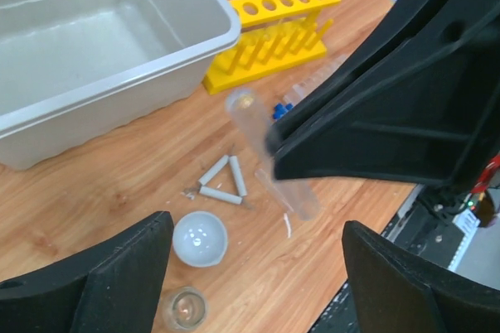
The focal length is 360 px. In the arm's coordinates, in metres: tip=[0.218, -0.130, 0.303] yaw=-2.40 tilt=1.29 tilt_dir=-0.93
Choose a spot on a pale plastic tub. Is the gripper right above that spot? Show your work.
Pale plastic tub: at (44, 57)
Spot straight below the gripper: (173, 286)
Error right in the picture ≈ -0.190 m
Error up in the picture ≈ 0.262 m
Picture right, in the arm's axes = (cos(yaw), sin(yaw)) = (cos(-2.40), sin(-2.40)) = (-0.737, -0.675)
Picture up, in the arm's axes = (-sin(yaw), cos(yaw)) = (0.675, -0.737)
Move = error right * picture right + error up * picture up = -0.190 * (-0.737, -0.675) + 0.262 * (0.675, -0.737) = (0.317, -0.065) m
Target = tip + move = (0.218, -0.130) + (0.317, -0.065) = (0.535, -0.195) m
Length of the move = sqrt(0.317^2 + (-0.065)^2) = 0.324 m
Lined up (within 0.02 m)? 0.324 >= 0.02, so no
